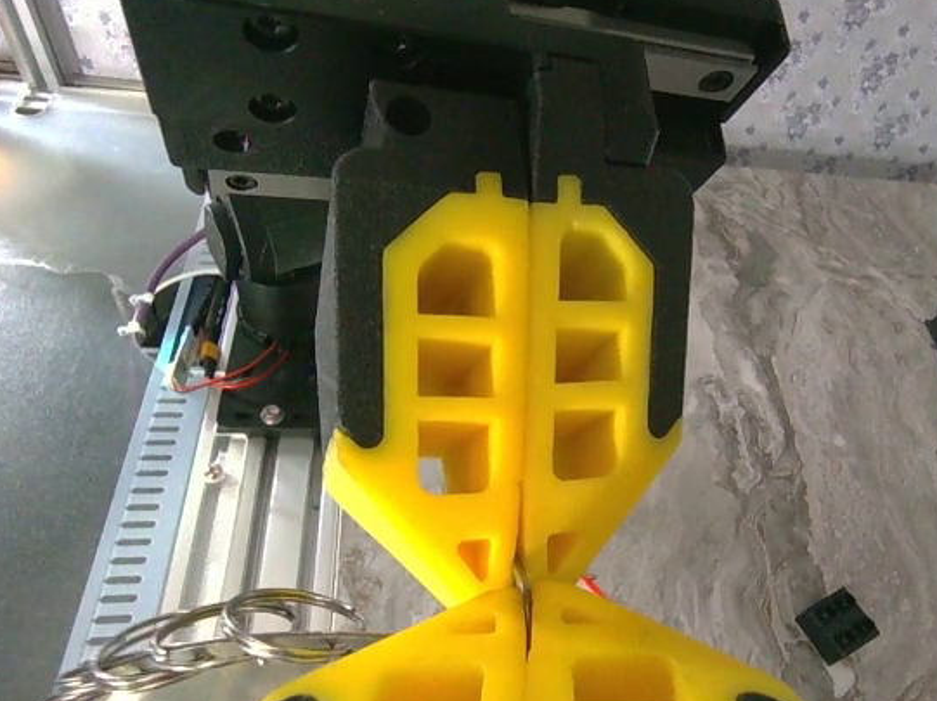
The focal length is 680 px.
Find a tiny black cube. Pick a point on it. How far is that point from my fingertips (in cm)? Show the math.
Where the fingertips would meet: at (526, 620), depth ≈ 9.3 cm
Tiny black cube: at (837, 627), depth ≈ 39.4 cm
Forward = object depth - fingertip depth = 39.4 - 9.3 = 30.1 cm
Right of the fingertips ≈ 18.6 cm
Down from the fingertips ≈ 11.9 cm
Distance = sqrt(forward^2 + right^2 + down^2) = sqrt(30.1^2 + 18.6^2 + 11.9^2) = 37.3 cm
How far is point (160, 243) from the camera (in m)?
0.528
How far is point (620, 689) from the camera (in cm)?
7.3
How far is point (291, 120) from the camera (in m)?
0.106
